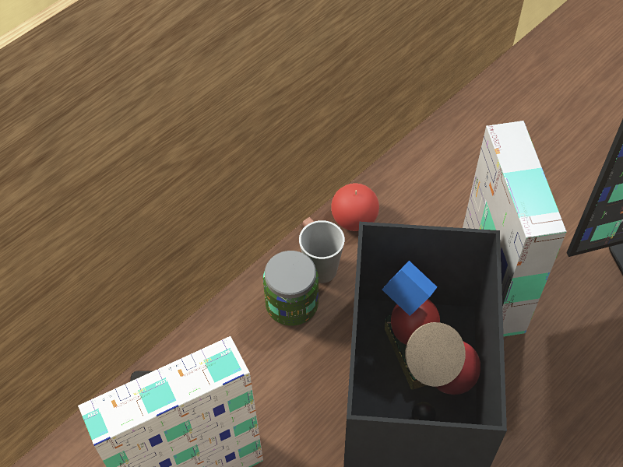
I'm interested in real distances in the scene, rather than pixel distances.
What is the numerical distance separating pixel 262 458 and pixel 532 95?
862 mm

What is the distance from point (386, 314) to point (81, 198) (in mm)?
565

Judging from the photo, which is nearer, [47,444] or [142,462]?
[142,462]

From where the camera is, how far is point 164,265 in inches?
76.72

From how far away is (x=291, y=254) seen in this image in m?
1.430

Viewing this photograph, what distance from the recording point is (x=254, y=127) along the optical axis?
6.157 ft

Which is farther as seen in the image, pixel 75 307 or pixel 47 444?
pixel 75 307

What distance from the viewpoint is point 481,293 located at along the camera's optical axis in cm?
141.7

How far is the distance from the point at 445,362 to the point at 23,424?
1027mm

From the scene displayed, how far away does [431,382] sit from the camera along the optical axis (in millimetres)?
1292

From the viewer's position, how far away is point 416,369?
1287 millimetres

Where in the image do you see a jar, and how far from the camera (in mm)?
[290,288], 1397 mm

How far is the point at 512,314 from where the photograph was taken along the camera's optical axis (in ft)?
4.590

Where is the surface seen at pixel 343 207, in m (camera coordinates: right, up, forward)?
(0.052, 0.043, 1.523)

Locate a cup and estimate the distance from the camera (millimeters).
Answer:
(322, 245), 1518 millimeters

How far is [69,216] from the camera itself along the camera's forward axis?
5.263ft

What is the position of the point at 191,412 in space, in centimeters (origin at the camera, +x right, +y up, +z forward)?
(-14.4, -21.4, 110.3)

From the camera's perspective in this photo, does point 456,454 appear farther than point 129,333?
No

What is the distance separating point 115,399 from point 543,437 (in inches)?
25.72
